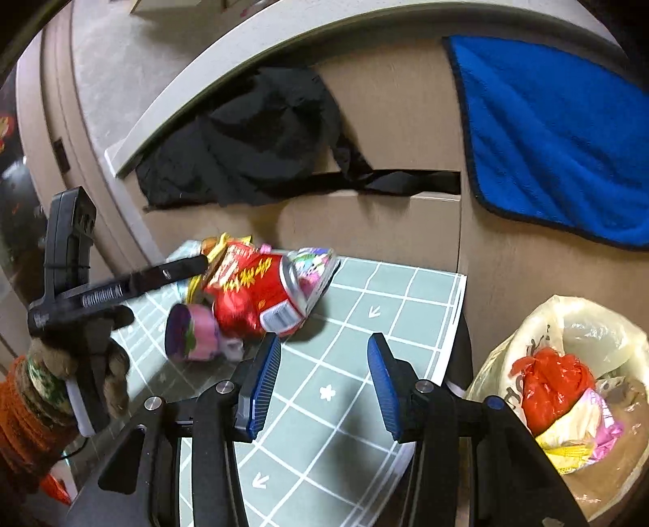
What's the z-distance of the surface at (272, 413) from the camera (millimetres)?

195 millimetres.

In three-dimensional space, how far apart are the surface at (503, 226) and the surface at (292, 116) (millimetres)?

245 millimetres.

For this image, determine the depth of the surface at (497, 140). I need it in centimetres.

14.5 centimetres.

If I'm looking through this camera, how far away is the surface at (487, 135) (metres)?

0.148 metres.

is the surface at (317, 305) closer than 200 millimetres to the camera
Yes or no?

No.

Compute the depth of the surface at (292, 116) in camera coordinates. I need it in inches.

8.9 inches.

